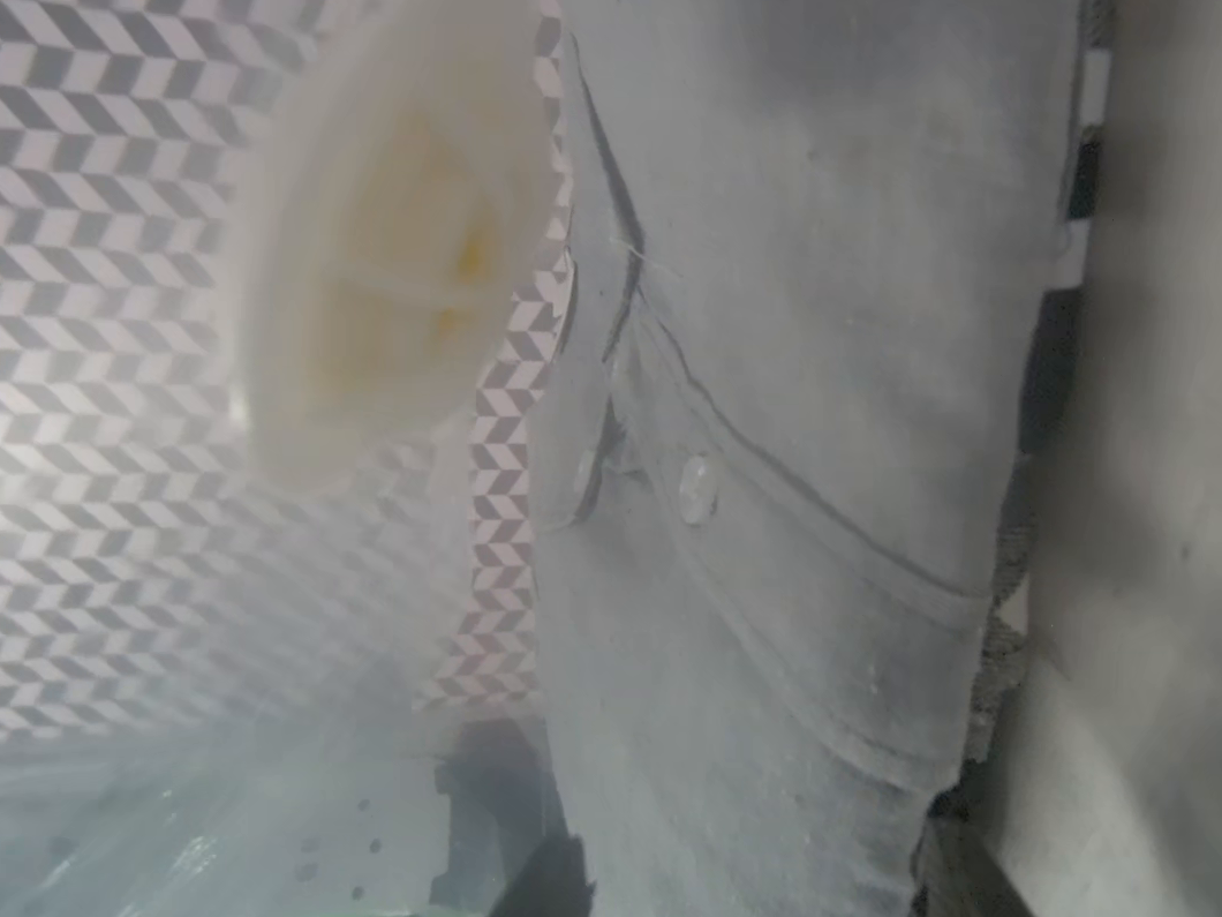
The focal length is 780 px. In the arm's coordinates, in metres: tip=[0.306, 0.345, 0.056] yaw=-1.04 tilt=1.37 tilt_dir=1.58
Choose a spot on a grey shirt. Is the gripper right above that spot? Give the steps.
Grey shirt: at (801, 171)
Where the gripper would land: (1026, 809)
Error right in the image ~ -0.001 m
Error up in the image ~ 0.079 m
Image right, in the arm's axes = (cos(yaw), sin(yaw)) = (cos(-1.04), sin(-1.04)) = (0.506, -0.862)
Image up, in the arm's axes = (-sin(yaw), cos(yaw)) = (0.862, 0.506)
Move = error right * image right + error up * image up = -0.001 * (0.506, -0.862) + 0.079 * (0.862, 0.506) = (0.068, 0.041) m
Goal = tip + move = (0.306, 0.345) + (0.068, 0.041) = (0.374, 0.386) m
Length of the move = sqrt(0.068**2 + 0.041**2) = 0.079 m
Lined up (within 0.02 m)? 0.079 >= 0.02, so no
